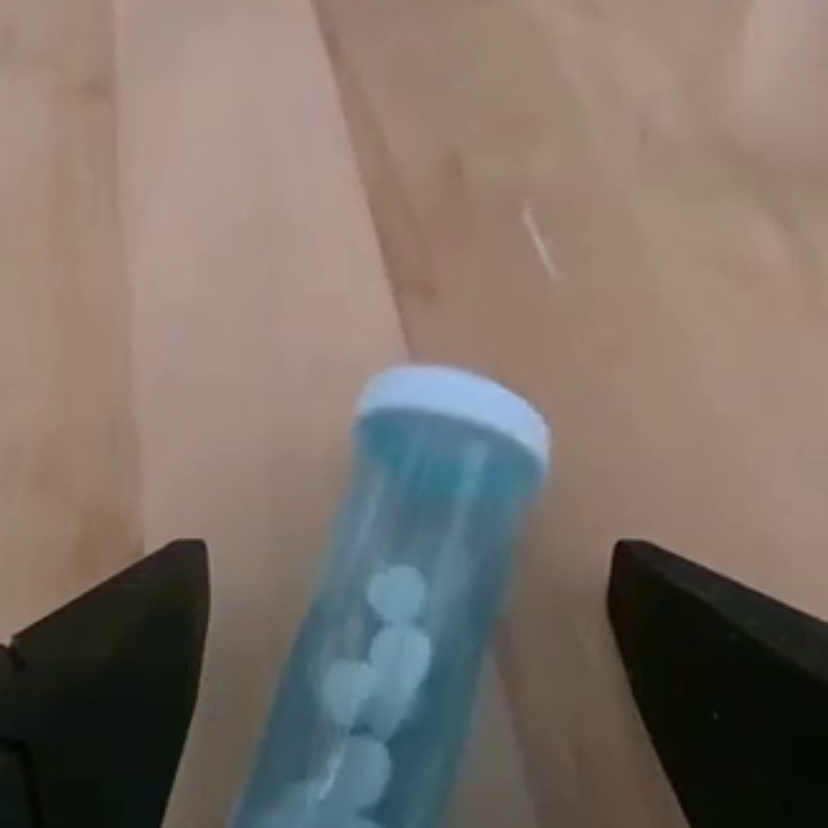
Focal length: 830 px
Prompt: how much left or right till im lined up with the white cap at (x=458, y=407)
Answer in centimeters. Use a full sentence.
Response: The sideways correction needed to align the end effector with the white cap at (x=458, y=407) is 0.4 cm right.

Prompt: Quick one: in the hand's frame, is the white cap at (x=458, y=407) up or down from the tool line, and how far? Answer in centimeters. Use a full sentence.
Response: In the gripper's frame, the white cap at (x=458, y=407) sits relative to its pointing line, up or down, at 2.1 cm up.

